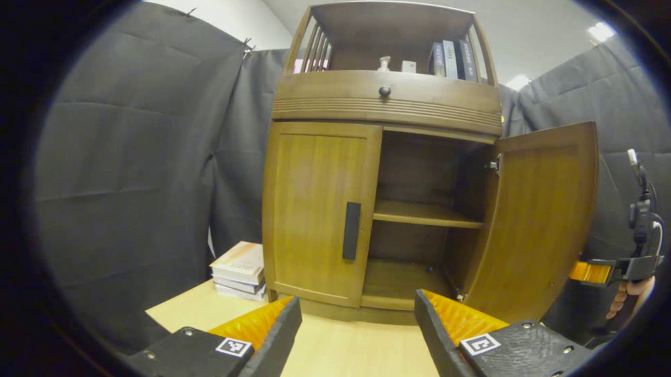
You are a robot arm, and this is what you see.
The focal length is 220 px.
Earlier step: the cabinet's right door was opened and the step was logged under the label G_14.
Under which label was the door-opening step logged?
G_14
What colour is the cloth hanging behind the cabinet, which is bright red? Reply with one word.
Black
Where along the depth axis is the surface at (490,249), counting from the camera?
391 millimeters
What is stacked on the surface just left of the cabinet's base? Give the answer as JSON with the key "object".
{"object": "books"}
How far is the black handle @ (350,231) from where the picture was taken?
492 millimeters
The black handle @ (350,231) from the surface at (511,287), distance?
391 millimeters
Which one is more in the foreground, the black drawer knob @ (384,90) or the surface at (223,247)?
the black drawer knob @ (384,90)
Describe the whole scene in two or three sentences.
A wooden cabinet stands on a light wooden surface, with its left door closed and its right door open to show empty shelves. A few books and small items sit on its top shelf, and more books are stacked beside its base. Dark cloth hangs around it, gripper jaws with orange pads reach in from the bottom, and a hand holds a device at the right.
